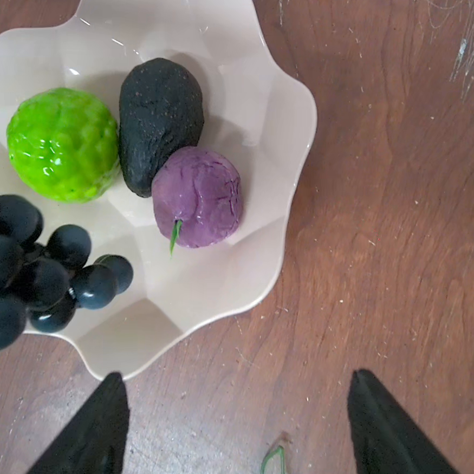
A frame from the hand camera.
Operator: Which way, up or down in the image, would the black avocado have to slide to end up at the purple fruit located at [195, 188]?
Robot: down
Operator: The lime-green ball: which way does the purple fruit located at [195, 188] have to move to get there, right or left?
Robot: left
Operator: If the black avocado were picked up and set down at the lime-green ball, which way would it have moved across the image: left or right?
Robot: left
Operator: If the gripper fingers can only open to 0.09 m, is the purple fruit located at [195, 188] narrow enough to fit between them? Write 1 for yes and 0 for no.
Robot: 1
